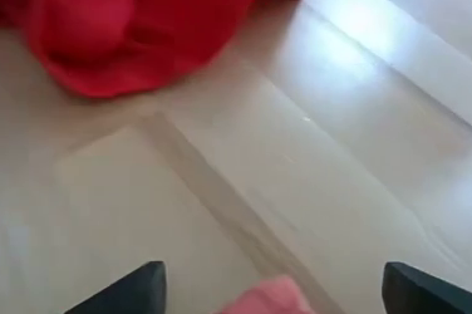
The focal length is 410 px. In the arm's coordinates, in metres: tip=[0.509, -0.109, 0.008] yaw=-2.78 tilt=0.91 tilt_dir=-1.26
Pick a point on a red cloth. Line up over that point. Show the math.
Red cloth: pixel (119, 37)
Where the gripper would land: (287, 278)
Gap right in the image ≈ -0.058 m
Gap up in the image ≈ 0.088 m
Image right, in the arm's axes = (cos(yaw), sin(yaw)) = (cos(-2.78), sin(-2.78)) = (-0.935, -0.354)
Image up, in the arm's axes = (-sin(yaw), cos(yaw)) = (0.354, -0.935)
Move = gap right * image right + gap up * image up = -0.058 * (-0.935, -0.354) + 0.088 * (0.354, -0.935) = (0.085, -0.062) m
Target = tip + move = (0.509, -0.109) + (0.085, -0.062) = (0.594, -0.171) m
Length of the move = sqrt(0.085^2 + (-0.062)^2) = 0.105 m
Lined up already (within 0.02 m)? 0.105 >= 0.02, so no
